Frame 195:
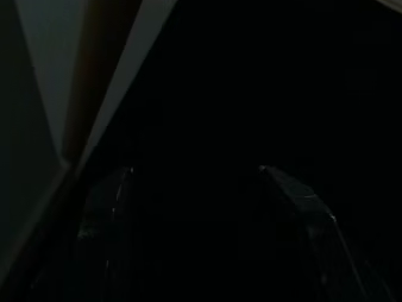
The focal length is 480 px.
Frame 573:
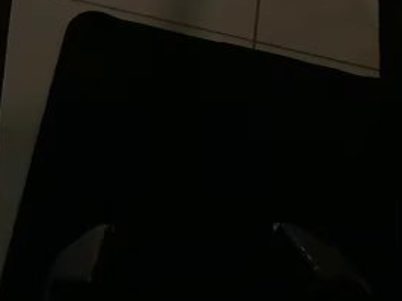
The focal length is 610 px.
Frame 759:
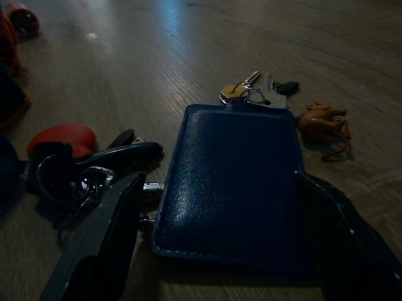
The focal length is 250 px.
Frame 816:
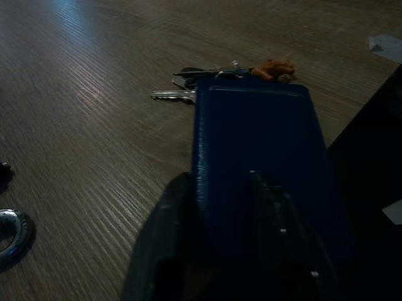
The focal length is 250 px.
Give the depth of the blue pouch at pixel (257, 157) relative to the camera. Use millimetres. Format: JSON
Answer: {"result_mm": 114}
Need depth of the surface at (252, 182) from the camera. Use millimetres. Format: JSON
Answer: {"result_mm": 104}
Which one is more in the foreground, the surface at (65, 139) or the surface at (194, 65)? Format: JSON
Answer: {"result": "surface at (65, 139)"}
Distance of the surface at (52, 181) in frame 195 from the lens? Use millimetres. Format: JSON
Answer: {"result_mm": 631}
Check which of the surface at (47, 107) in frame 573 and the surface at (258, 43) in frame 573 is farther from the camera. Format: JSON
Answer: {"result": "surface at (258, 43) in frame 573"}
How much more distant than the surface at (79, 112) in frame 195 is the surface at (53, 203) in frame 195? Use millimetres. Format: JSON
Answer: {"result_mm": 103}
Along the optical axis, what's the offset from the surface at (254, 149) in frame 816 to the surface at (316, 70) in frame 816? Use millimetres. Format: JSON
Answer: {"result_mm": 82}
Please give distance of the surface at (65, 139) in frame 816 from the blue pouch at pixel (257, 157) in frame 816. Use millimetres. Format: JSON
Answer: {"result_mm": 119}
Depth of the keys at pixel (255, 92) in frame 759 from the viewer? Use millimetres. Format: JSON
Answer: {"result_mm": 175}
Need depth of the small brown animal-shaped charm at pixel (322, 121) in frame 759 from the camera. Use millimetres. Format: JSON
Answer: {"result_mm": 143}
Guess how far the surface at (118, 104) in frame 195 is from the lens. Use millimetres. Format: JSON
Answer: {"result_mm": 767}
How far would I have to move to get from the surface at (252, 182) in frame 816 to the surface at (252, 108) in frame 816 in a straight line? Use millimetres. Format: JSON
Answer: {"result_mm": 46}
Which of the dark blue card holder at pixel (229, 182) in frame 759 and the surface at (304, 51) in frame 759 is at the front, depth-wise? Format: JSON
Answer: {"result": "dark blue card holder at pixel (229, 182) in frame 759"}
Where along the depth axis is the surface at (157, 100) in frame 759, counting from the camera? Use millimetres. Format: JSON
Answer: {"result_mm": 192}
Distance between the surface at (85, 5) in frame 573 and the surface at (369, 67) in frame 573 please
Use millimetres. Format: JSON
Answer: {"result_mm": 451}
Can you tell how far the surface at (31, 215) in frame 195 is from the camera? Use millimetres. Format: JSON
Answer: {"result_mm": 603}
